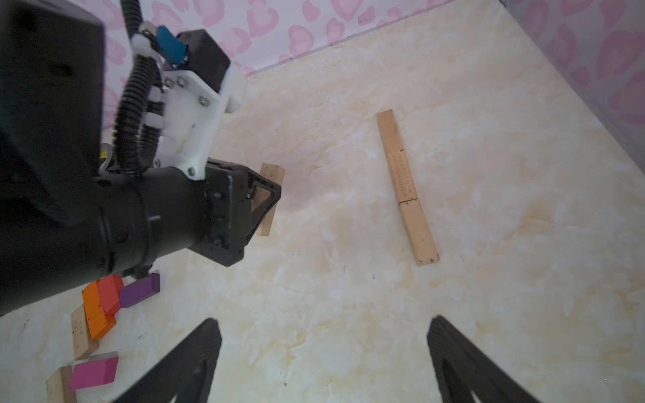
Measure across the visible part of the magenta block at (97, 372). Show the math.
Actual size ≈ 6.4 cm
Edges: (71, 377), (116, 369)
Apparent size = √((116 - 71)² + (377 - 369)²) = 46 px
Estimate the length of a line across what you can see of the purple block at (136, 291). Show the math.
Actual size ≈ 6.5 cm
Edges: (120, 300), (159, 280)
Apparent size = √((159 - 120)² + (300 - 280)²) = 44 px
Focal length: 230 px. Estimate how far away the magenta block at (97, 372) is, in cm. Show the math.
Distance = focal length · actual size / apparent size = 230 · 6.4 / 46 = 32.0 cm
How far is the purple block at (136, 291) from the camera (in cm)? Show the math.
Distance = focal length · actual size / apparent size = 230 · 6.5 / 44 = 34.0 cm
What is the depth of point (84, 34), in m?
0.079
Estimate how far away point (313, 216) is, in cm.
34.0
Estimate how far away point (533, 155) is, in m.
0.293
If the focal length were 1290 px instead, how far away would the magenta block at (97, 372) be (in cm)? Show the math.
Distance = focal length · actual size / apparent size = 1290 · 6.4 / 46 = 179.5 cm
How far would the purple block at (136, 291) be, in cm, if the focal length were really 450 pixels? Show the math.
Distance = focal length · actual size / apparent size = 450 · 6.5 / 44 = 66.5 cm
